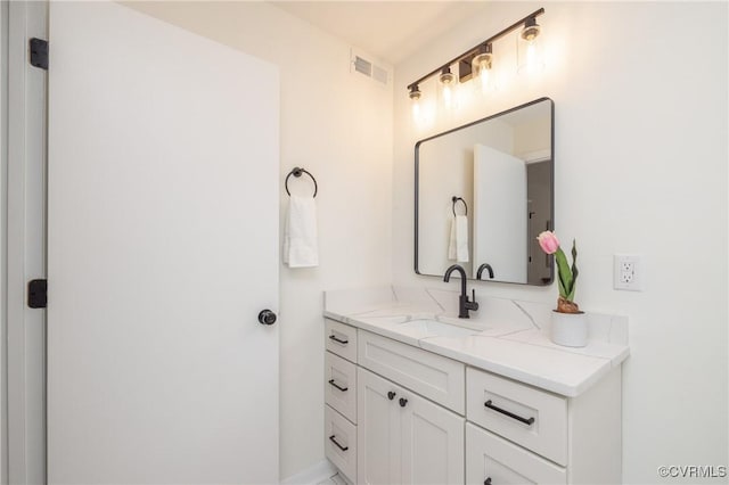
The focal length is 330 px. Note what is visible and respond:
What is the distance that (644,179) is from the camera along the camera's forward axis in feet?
3.71

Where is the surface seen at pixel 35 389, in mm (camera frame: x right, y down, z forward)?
(-1059, 476, 1049)

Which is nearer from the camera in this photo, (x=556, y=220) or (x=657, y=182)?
(x=657, y=182)

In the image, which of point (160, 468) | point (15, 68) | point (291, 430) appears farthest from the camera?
point (291, 430)

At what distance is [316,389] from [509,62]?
1.93 meters

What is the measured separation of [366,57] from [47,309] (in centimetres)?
193

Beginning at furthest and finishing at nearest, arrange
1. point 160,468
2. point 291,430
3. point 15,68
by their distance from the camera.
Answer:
point 291,430
point 160,468
point 15,68

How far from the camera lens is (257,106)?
1.45m

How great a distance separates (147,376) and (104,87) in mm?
1038

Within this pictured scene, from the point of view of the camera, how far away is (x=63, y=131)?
1.05 m

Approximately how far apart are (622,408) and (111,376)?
5.92 ft

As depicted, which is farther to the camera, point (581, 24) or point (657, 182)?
point (581, 24)

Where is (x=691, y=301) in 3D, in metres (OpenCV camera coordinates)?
(1.04, 0.19, 1.03)

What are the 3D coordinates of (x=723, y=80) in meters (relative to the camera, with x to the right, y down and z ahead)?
(1.08, -0.49, 0.98)

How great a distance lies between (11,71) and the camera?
1.00m

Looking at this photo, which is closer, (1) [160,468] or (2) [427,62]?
(1) [160,468]

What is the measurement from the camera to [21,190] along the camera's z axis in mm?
1013

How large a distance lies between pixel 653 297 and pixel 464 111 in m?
1.18

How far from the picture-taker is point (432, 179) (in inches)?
74.7

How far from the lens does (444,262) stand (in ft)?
5.93

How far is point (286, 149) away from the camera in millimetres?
1652

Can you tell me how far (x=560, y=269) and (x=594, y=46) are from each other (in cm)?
88

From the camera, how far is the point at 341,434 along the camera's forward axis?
65.6 inches
